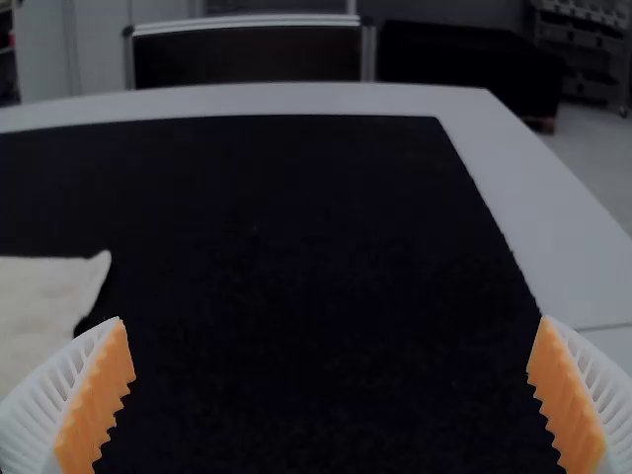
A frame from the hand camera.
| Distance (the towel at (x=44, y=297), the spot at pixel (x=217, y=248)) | 17.6 cm |
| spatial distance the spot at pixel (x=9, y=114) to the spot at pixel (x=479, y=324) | 108.2 cm |
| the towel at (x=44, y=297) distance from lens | 42.2 cm |
